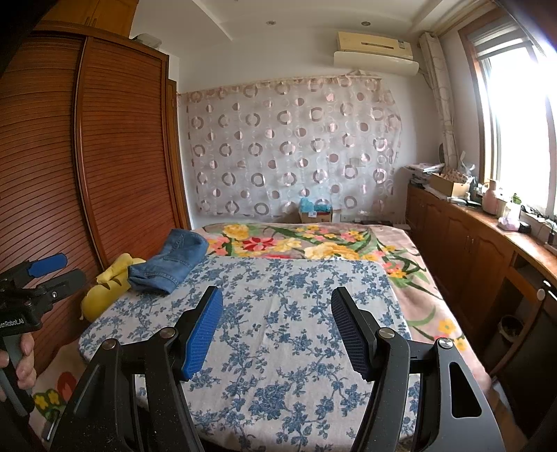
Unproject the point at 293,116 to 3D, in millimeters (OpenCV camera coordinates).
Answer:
(161, -1177, 1896)

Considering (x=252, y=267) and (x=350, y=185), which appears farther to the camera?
(x=350, y=185)

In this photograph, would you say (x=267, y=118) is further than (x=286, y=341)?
Yes

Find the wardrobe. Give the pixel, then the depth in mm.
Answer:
(115,156), 784 mm

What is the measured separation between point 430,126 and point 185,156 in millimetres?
2732

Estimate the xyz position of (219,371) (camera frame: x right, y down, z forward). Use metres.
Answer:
(-0.102, 0.236, 0.324)

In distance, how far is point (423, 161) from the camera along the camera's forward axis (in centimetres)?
182.1

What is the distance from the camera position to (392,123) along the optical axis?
173.7cm

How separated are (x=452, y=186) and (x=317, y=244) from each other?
1.200 metres

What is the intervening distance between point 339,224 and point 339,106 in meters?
1.185

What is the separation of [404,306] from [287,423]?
0.745 m

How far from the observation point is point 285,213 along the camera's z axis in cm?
232.4

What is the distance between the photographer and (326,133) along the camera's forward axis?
75.59 inches

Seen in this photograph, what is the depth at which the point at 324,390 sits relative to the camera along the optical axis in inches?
10.90

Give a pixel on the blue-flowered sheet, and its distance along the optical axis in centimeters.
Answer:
(296, 334), 40.6 centimeters

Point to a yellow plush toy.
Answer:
(104, 292)

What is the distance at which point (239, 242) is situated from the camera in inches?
55.90

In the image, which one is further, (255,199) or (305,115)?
(255,199)

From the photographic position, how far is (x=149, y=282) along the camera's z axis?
51.4 cm

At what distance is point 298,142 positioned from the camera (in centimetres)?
200.2
